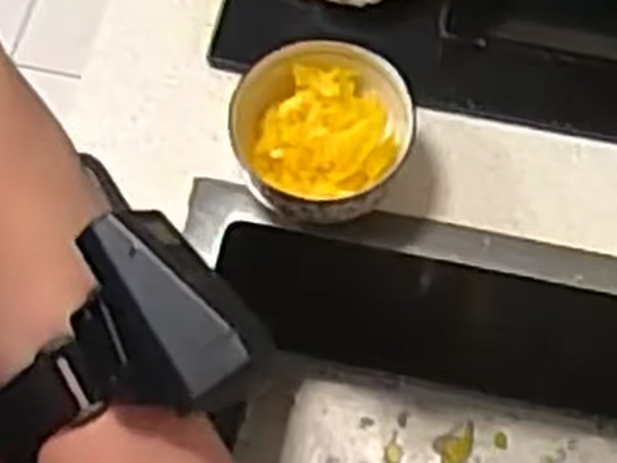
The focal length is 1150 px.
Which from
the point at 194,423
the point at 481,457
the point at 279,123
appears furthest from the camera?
the point at 481,457

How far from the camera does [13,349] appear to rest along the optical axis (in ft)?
1.241

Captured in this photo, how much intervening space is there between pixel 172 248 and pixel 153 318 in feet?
0.078

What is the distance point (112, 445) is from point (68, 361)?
3.0 centimetres

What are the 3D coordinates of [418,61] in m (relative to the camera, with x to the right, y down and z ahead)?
(0.069, -0.106, 0.713)

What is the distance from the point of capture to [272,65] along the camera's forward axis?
0.681 m

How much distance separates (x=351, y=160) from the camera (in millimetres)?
663

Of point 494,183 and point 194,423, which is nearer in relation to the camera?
point 194,423

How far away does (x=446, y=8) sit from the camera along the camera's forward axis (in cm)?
71.7

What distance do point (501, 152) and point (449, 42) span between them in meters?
0.077

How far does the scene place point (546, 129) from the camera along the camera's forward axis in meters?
0.712

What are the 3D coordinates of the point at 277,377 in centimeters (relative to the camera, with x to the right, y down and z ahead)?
(-2.2, 10.6, 85.0)

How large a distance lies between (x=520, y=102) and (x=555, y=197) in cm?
6.5

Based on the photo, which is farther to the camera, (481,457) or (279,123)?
(481,457)

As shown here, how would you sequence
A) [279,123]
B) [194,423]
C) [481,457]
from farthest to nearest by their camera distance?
1. [481,457]
2. [279,123]
3. [194,423]

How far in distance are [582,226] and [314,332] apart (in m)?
0.306

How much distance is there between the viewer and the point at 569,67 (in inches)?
28.43

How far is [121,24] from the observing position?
2.453ft

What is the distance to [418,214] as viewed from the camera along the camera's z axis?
0.694 metres

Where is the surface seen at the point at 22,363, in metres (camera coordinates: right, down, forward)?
(-0.092, 0.042, 0.379)

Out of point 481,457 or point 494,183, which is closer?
point 494,183

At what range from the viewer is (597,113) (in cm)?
71.4

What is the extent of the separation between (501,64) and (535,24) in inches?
1.40
